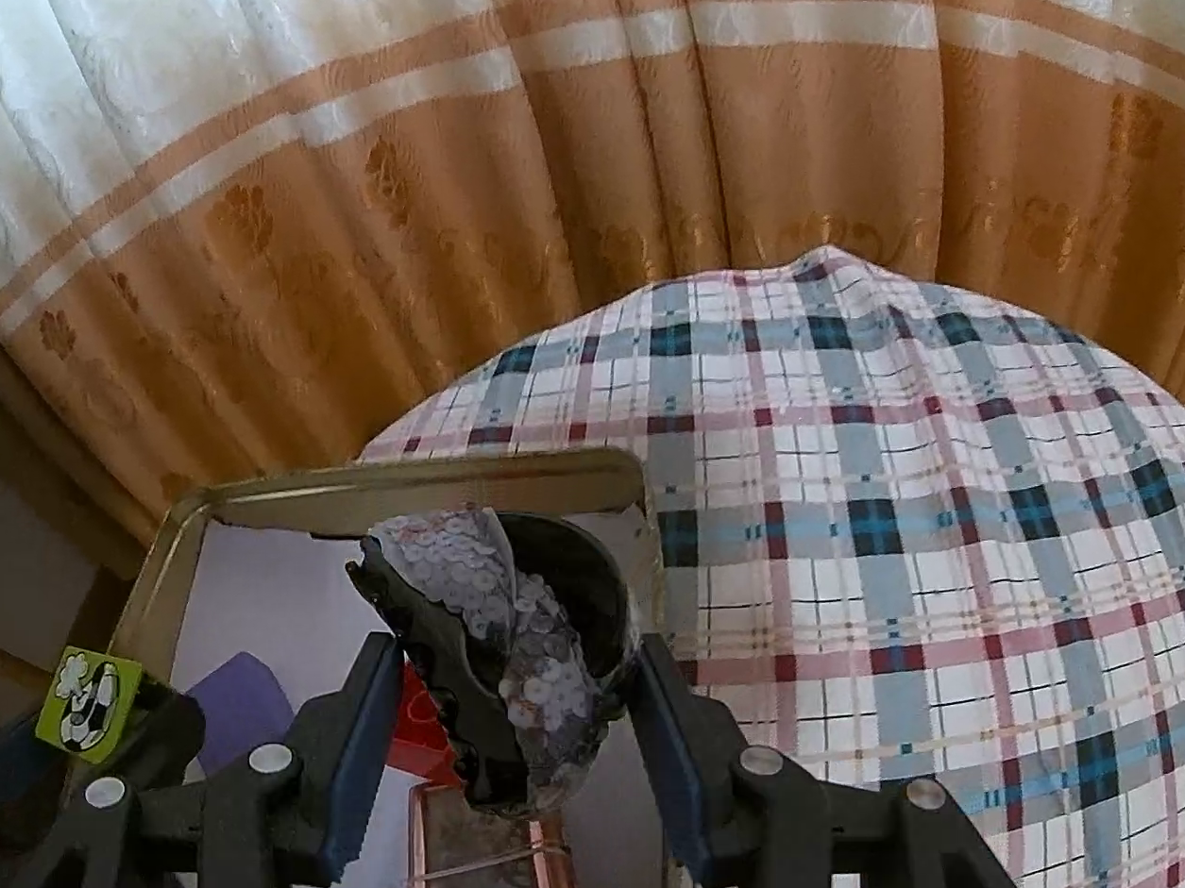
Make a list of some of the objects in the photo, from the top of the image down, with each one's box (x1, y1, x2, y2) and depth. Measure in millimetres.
green soccer ball cube: [35, 646, 143, 764]; 119 mm
purple object: [188, 652, 294, 776]; 180 mm
red object: [386, 660, 461, 787]; 150 mm

